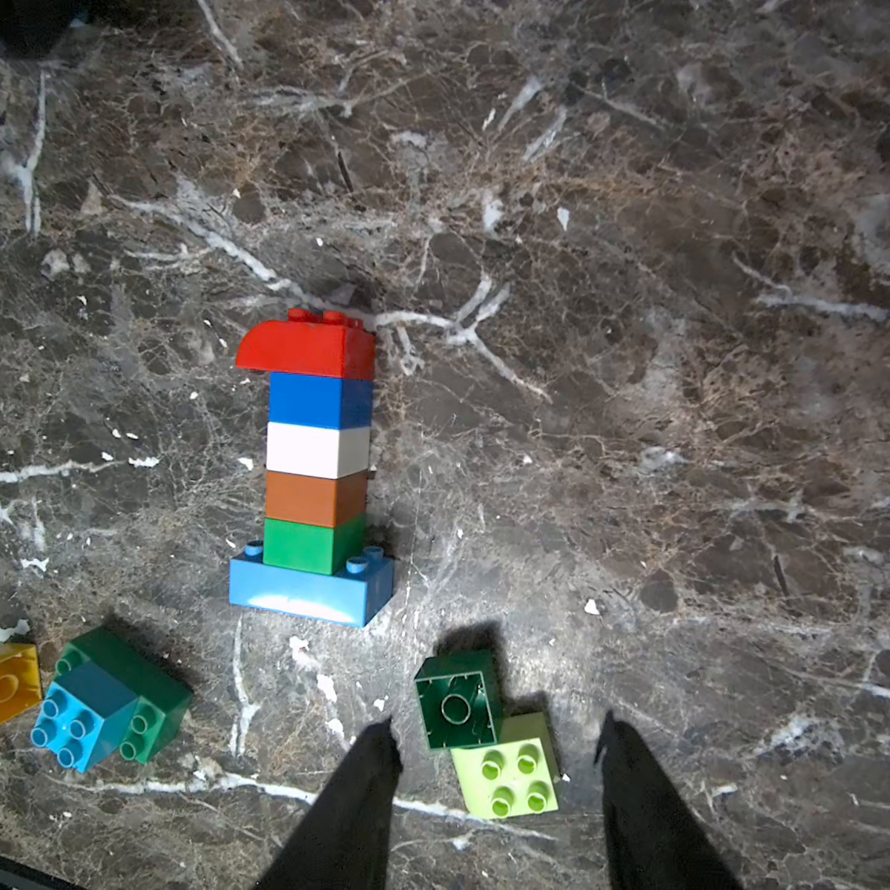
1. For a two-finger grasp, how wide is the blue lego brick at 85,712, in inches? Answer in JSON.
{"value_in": 1.5}
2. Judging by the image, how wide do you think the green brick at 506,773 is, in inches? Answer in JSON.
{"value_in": 1.8}
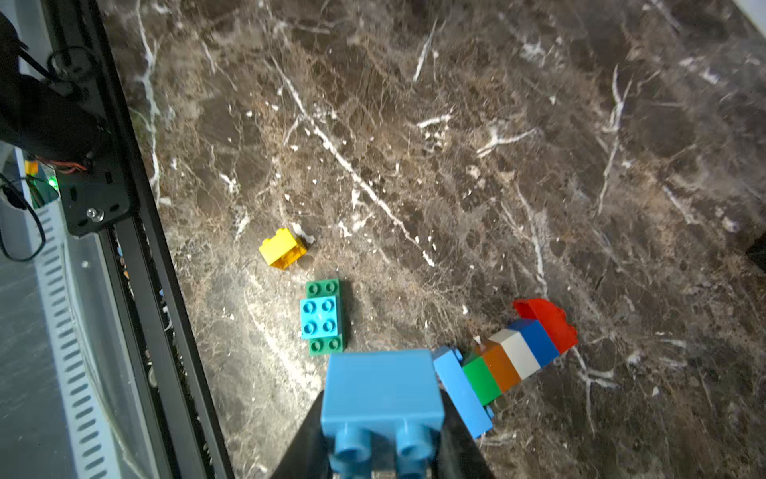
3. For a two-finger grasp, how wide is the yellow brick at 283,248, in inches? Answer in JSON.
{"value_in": 1.3}
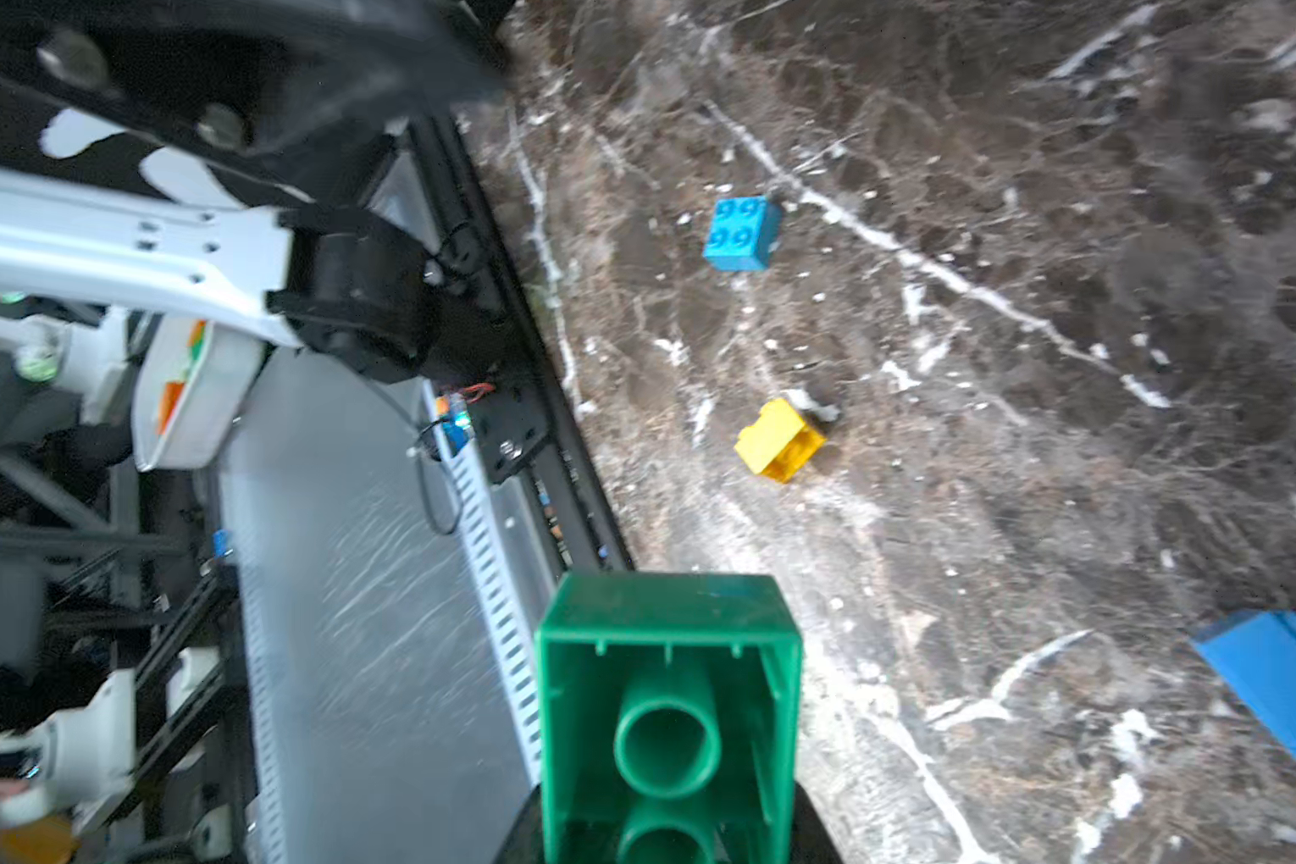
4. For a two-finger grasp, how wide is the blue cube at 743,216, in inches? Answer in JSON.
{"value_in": 1.4}
